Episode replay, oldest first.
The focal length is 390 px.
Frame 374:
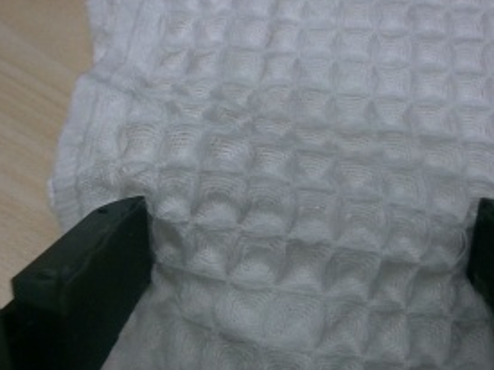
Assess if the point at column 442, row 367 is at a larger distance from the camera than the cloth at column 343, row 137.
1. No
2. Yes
1
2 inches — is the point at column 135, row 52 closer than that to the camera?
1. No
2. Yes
1
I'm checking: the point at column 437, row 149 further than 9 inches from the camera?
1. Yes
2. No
2
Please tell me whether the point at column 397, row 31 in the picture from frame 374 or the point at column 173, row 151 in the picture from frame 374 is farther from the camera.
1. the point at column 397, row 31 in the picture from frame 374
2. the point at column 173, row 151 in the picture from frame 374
1
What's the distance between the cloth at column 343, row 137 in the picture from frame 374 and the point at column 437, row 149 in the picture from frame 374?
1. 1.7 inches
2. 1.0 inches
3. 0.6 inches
2
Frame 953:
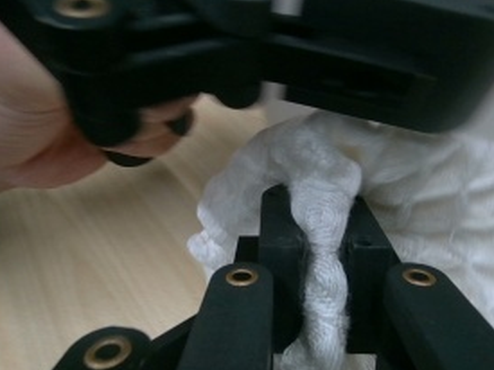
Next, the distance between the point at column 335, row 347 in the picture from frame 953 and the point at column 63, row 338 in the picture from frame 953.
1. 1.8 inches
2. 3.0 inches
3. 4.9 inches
3
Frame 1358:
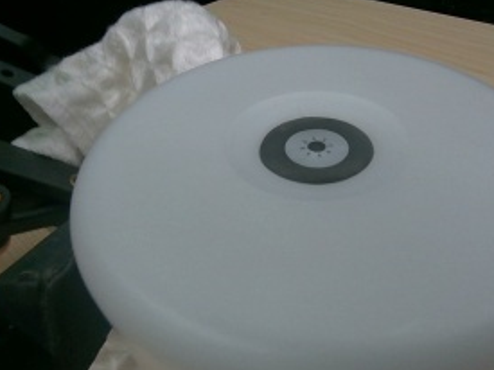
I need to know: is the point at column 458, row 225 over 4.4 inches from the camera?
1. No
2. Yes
1
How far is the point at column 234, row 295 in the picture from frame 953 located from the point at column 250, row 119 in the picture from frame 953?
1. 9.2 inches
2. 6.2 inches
2
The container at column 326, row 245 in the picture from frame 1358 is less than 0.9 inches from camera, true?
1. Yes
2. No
2
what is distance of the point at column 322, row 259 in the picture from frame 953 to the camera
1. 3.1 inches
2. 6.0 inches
1
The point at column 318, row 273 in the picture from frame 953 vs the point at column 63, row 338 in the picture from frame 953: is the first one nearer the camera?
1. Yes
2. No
1
